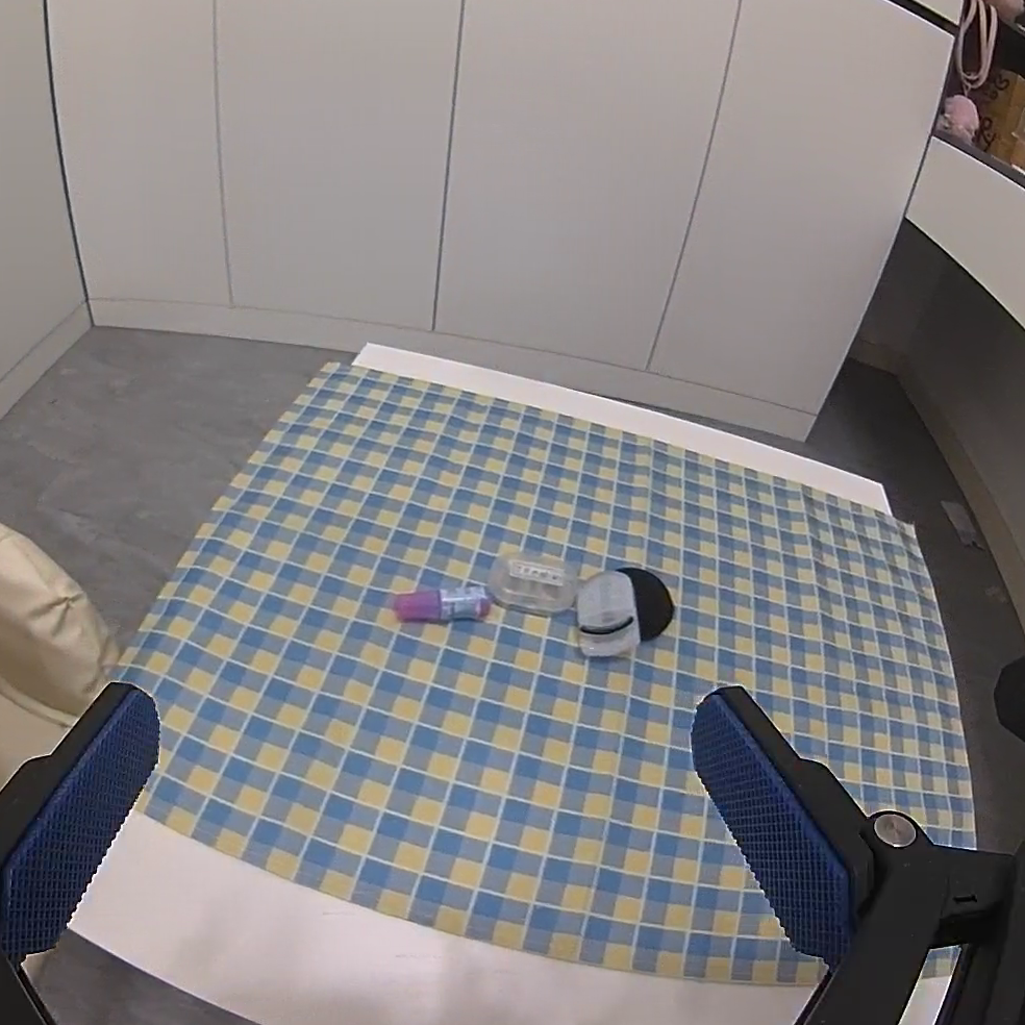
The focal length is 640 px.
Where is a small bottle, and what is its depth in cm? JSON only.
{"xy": [470, 601], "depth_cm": 38.7}
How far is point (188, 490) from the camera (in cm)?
109.9
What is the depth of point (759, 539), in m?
0.46
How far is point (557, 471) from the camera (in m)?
0.50
